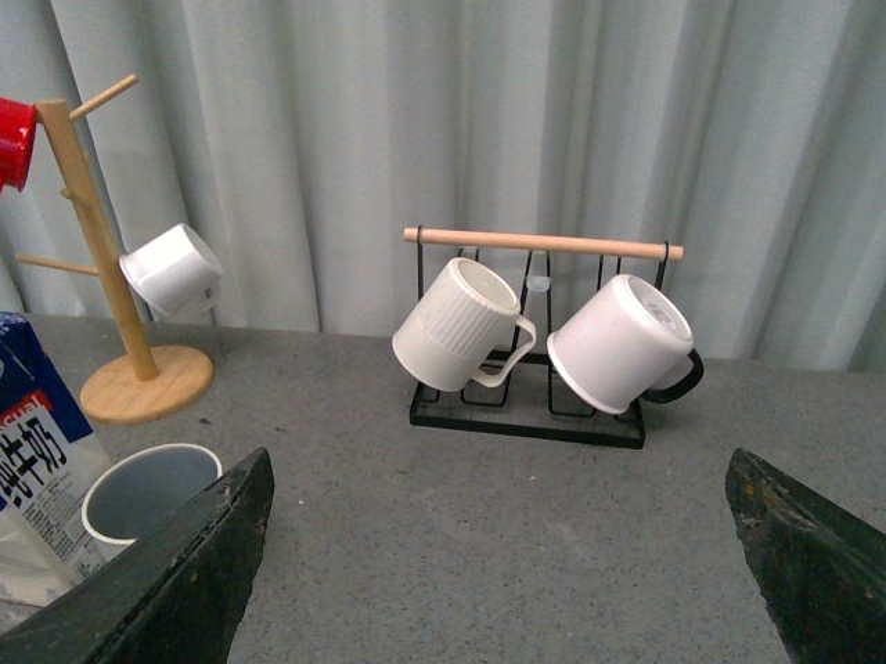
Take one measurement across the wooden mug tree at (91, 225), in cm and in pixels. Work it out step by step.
Real size ≈ 29.4 cm
Edge pixels: (58, 100), (143, 421)
Size in pixels = √((143 - 58)² + (421 - 100)²) = 332 px
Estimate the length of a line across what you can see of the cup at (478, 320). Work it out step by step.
Real size ≈ 11.3 cm
Edge pixels: (429, 385), (506, 284)
Size in pixels = √((506 - 429)² + (385 - 284)²) = 127 px
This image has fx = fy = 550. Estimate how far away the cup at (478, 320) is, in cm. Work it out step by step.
Depth = focal length · real size / size in pixels = 550 · 11.3 / 127 = 48.9 cm
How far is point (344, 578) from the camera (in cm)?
39.5
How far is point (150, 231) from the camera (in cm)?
63.5
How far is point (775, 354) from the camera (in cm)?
67.1
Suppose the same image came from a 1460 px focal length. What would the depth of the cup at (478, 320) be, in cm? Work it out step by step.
Depth = focal length · real size / size in pixels = 1460 · 11.3 / 127 = 129.9 cm
